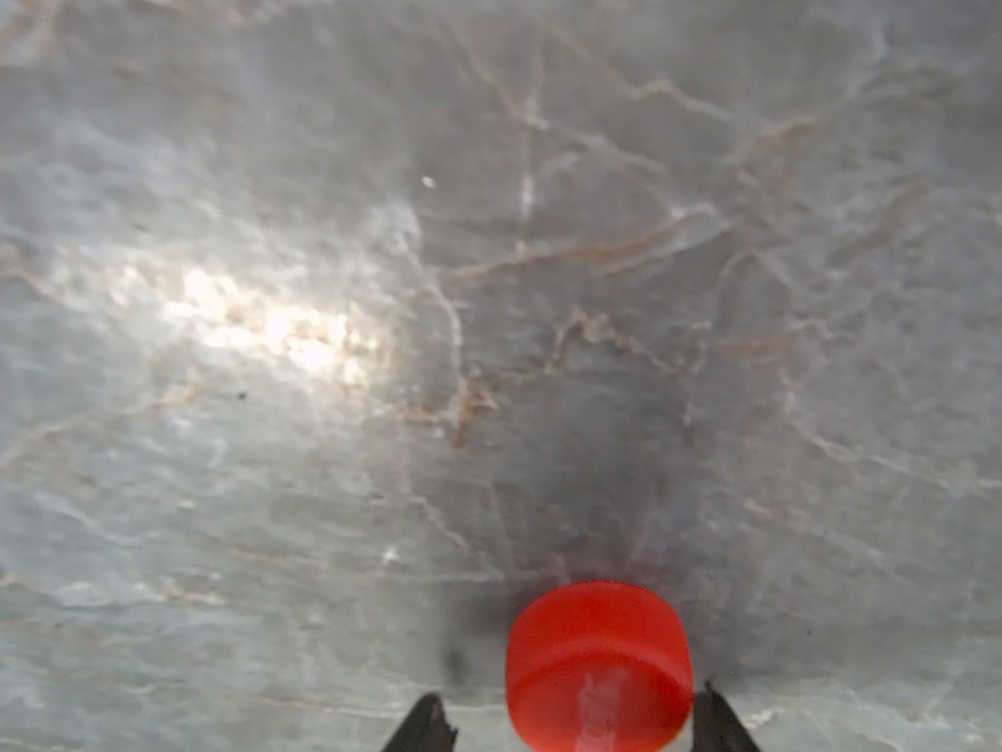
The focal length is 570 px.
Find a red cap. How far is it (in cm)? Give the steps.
Location: (598, 653)
Opposite edges: (506, 675), (693, 675)
Apparent size = 693 - 506 = 187 px
Actual size: about 2.7 cm
Distance from the camera = focal length * actual size / apparent size = 570 * 2.7 / 187 = 8.2 cm
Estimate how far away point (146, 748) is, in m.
0.106
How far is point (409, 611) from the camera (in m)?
0.090
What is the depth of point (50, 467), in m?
0.077
